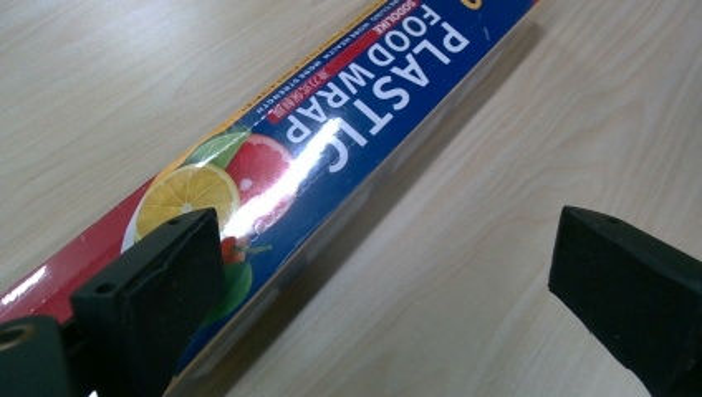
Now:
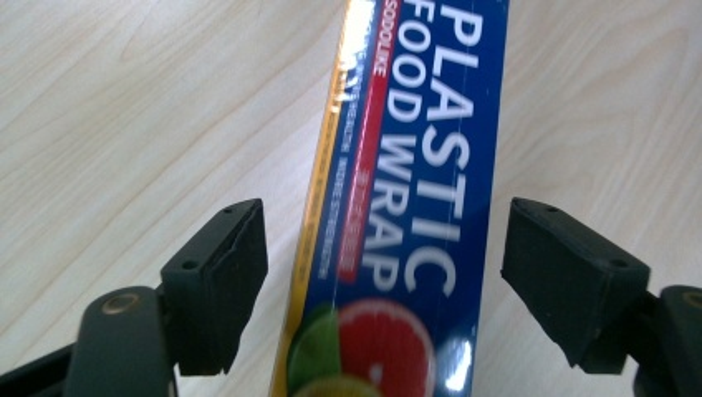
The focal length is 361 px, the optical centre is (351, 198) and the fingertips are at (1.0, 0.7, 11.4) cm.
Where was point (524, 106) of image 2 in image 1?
[513, 153]
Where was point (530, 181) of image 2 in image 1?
[522, 214]
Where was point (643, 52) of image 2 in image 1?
[608, 117]
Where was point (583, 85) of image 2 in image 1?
[562, 139]
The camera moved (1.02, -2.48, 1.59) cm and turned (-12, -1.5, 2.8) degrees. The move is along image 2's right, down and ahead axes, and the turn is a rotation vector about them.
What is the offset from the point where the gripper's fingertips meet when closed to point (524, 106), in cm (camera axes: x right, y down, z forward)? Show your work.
In image 1: (513, 153)
Lens distortion: small
With the camera's turn undone = (513, 153) rotated by (12, 1.5, -2.8) degrees = (529, 63)
Shift in y = 63 − 106 = -43 px
Pixels from centre = 63 − 198 = -135 px
Depth = (focal length × move down − pixels from centre × move ahead) / shift = (361 × (-2.48) − (-135) × 1.59) / (-43) = (-895.28 − (-214.65)) / (-43) = -680.63 / (-43) = 15.8 cm
Right of the camera = (x − centre x) × depth / focal length = (524 − 351) × 15.8 / 361 = 7.6 cm
Down from the camera = (y − centre y) × depth / focal length = (106 − 198) × 15.8 / 361 = -4.0 cm
Offset = (right, down, depth) − fingertips = (7.6, -4.0, 15.8) − (1.0, 0.7, 11.4) = (6.6, -4.7, 4.4) cm
Would the fingertips close on that exact spot? no
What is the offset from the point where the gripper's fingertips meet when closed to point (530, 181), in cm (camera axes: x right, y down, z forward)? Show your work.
In image 1: (522, 214)
Lens distortion: small
With the camera's turn undone = (522, 214) rotated by (12, 1.5, -2.8) degrees = (535, 129)
Shift in y = 129 − 181 = -52 px
Pixels from centre = 129 − 198 = -69 px
Depth = (focal length × move down − pixels from centre × move ahead) / shift = (361 × (-2.48) − (-69) × 1.59) / (-52) = (-895.28 − (-109.71)) / (-52) = -785.57 / (-52) = 15.1 cm
Right of the camera = (x − centre x) × depth / focal length = (530 − 351) × 15.1 / 361 = 7.5 cm
Down from the camera = (y − centre y) × depth / focal length = (181 − 198) × 15.1 / 361 = -0.7 cm
Offset = (right, down, depth) − fingertips = (7.5, -0.7, 15.1) − (1.0, 0.7, 11.4) = (6.5, -1.4, 3.7) cm
Would the fingertips close on that exact spot? no
